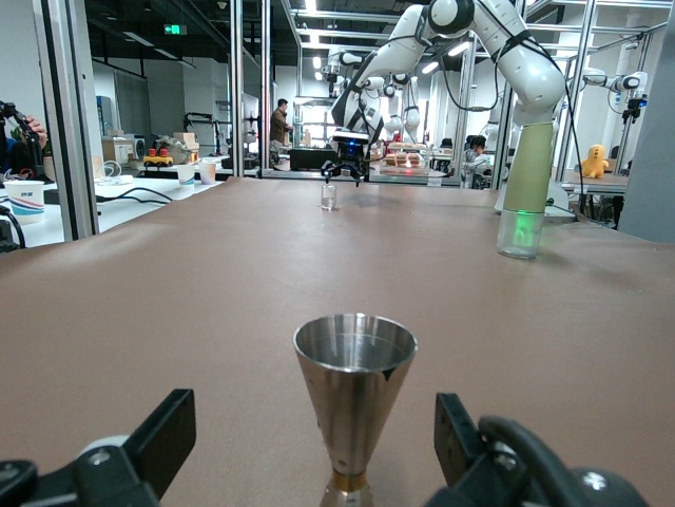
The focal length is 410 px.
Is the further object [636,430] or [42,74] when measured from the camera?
[42,74]

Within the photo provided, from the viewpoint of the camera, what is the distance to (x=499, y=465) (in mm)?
103

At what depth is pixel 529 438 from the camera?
10.2cm

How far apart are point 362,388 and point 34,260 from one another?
24.72 inches

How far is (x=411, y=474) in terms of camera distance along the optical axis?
24.7 centimetres

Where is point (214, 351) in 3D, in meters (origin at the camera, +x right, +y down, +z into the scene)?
(-0.116, 0.086, 0.375)

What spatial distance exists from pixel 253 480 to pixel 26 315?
34.4 centimetres

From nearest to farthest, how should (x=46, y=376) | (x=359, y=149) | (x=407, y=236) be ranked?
(x=46, y=376), (x=407, y=236), (x=359, y=149)

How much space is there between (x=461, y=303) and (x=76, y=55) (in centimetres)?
66.7

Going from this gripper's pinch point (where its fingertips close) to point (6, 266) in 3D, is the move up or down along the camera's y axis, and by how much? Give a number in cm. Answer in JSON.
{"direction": "up", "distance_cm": 5.0}

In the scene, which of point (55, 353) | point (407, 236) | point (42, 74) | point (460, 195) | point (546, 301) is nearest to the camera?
point (55, 353)

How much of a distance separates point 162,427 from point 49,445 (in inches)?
7.71

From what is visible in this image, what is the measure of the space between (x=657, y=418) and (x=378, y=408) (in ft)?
0.932

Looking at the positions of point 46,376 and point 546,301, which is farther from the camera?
point 546,301

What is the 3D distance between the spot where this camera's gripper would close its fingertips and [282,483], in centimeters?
10.2

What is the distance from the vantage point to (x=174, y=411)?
0.133 m

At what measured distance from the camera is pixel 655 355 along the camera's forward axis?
1.326 feet

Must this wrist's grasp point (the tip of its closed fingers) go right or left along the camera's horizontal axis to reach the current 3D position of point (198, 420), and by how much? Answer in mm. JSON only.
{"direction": "left", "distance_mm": 89}

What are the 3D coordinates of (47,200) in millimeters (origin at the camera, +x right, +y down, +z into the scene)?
(-814, -160, 1125)

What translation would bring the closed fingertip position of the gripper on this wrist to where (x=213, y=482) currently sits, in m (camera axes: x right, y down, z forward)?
(-0.063, 0.067, 0.069)

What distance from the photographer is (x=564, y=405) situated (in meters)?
0.321

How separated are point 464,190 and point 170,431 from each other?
1773 mm

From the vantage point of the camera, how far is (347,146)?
4.318ft

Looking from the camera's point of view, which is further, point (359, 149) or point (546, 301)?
point (359, 149)

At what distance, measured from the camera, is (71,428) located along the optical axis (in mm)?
270

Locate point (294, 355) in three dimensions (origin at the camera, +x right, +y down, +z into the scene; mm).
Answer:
(-42, 89, 376)

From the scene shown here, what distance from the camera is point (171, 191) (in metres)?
1.398
